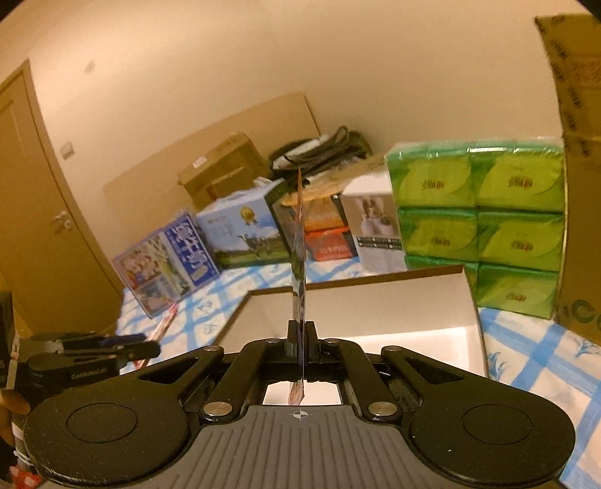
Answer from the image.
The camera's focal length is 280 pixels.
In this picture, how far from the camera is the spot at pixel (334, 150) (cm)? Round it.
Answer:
The camera is 122 cm from the spot at pixel (334, 150).
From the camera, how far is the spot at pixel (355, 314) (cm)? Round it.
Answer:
About 41 cm.
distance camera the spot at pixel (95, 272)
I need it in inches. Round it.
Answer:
About 55 in from the camera.
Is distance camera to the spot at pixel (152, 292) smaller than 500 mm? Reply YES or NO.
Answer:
NO
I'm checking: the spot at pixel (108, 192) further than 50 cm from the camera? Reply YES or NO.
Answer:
YES
